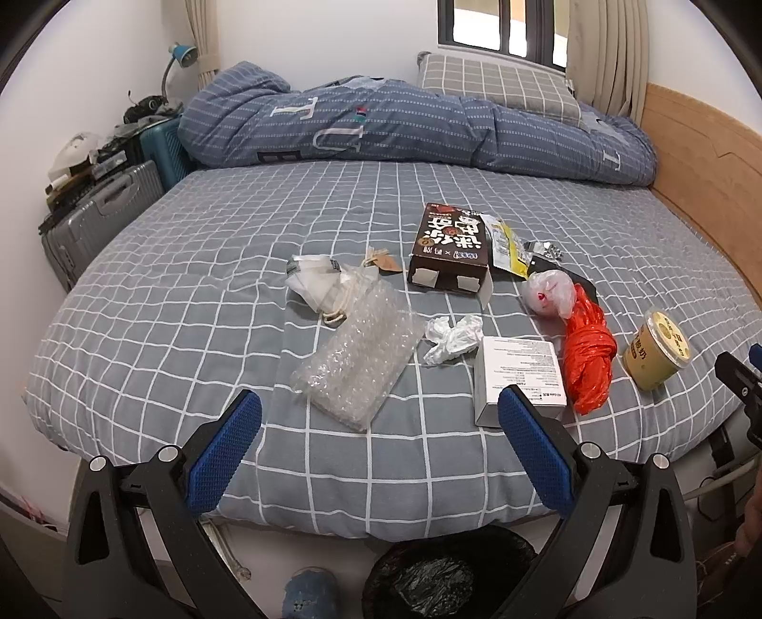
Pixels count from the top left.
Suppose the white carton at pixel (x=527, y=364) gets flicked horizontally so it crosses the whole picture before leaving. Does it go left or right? left
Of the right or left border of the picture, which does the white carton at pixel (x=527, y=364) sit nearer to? right
